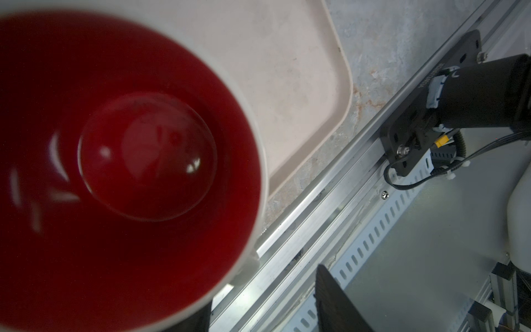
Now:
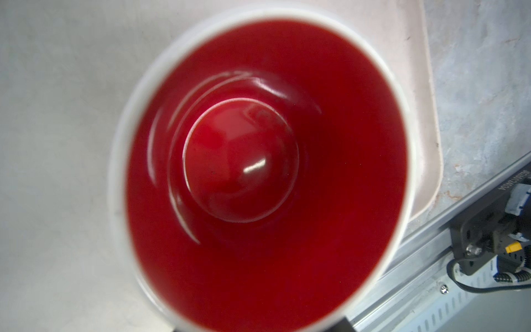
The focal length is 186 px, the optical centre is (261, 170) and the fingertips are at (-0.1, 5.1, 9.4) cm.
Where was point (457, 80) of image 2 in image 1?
out of view
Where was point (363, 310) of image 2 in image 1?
[313, 234]
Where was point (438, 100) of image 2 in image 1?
[333, 2]
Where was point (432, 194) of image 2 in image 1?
[346, 105]
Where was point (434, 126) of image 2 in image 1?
[330, 29]
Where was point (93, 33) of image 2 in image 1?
out of view
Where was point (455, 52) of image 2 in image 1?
out of view
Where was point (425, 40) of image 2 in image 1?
out of view
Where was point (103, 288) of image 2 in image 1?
out of view
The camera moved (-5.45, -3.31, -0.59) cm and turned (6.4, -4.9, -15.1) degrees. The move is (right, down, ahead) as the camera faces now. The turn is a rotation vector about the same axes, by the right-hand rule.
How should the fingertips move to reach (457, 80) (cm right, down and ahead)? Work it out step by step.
Same point in image 1: out of view, so can't triangulate
Estimated depth ~ 17.4 cm
Right of the camera ~ 18.3 cm
Down from the camera ~ -7.9 cm
From the fingertips = (right, down, depth) - fingertips = (18.3, -7.9, 17.4) - (-0.1, 5.1, 9.4) = (18.4, -13.0, 8.0) cm
Would closing now pinch that exact spot? no
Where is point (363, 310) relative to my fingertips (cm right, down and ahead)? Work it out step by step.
Same point in image 1: (313, 234)
Lens distortion: small
Corrected for the turn = (313, 234) rotated by (-6.4, 4.9, 15.1) degrees = (311, 275)
Parallax in x = 311 - 363 = -52 px
Pixels from centre = 311 - 261 = 50 px
Depth = (focal length * move right - pixels from centre * move ahead) / parallax = (186 * (-5.45) - 50 * (-0.59)) / (-52) = (-1013.7 - (-29.5)) / (-52) = -984.2 / (-52) = 18.9 cm
Right of the camera ~ 10.5 cm
Down from the camera ~ 13.3 cm
From the fingertips = (right, down, depth) - fingertips = (10.5, 13.3, 18.9) - (-0.1, 5.1, 9.4) = (10.6, 8.2, 9.5) cm
Would closing now pinch that exact spot? no
